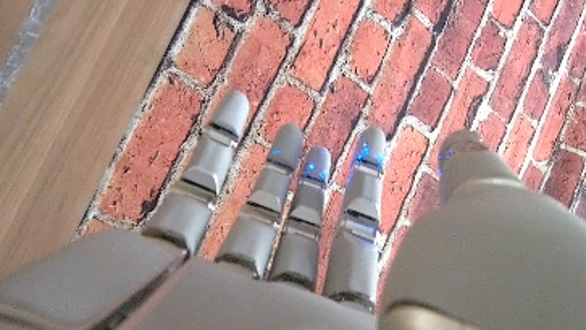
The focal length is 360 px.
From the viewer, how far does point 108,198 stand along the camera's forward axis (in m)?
0.486

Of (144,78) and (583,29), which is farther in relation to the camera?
(583,29)

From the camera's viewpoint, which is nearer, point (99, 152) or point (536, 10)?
point (99, 152)

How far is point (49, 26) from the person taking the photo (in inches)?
9.86

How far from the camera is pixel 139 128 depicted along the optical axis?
49.7cm

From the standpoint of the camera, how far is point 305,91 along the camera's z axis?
1.796 feet

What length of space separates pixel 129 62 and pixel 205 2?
0.167 m

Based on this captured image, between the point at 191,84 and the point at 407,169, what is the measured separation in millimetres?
352

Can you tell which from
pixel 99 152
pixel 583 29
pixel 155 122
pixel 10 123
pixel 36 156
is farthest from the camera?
pixel 583 29

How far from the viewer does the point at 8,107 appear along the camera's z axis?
0.244m

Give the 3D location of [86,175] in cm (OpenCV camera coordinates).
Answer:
(-22.7, 1.3, 42.2)

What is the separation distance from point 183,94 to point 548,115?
668 millimetres

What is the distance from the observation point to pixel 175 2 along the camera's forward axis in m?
0.458

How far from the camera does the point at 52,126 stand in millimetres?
307

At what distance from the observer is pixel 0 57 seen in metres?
0.220

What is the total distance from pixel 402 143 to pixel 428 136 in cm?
5.2

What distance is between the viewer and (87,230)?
1.578 ft

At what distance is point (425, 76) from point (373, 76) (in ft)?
0.317

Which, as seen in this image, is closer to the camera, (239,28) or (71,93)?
(71,93)

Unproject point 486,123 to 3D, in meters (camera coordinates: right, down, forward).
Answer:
(0.354, -0.068, 0.631)

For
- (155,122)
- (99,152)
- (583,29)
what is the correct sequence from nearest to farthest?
(99,152) < (155,122) < (583,29)

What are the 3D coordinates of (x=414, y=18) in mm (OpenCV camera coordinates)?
(203, -221, 598)

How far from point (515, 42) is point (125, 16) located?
649 millimetres
